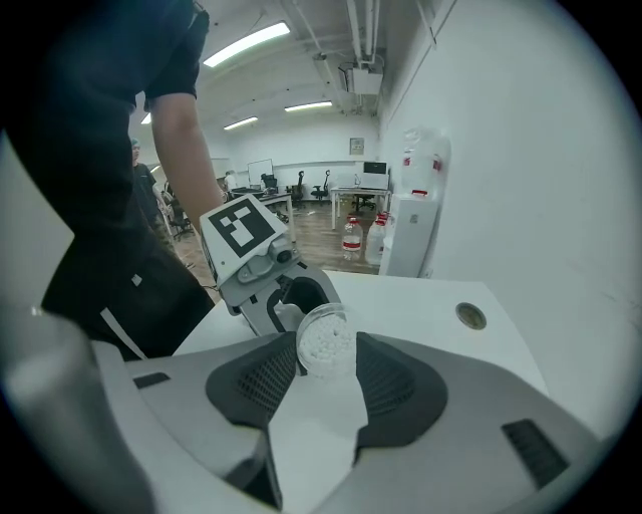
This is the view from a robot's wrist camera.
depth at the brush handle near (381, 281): brush handle not found
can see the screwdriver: no
lid (x, y): (325, 341)
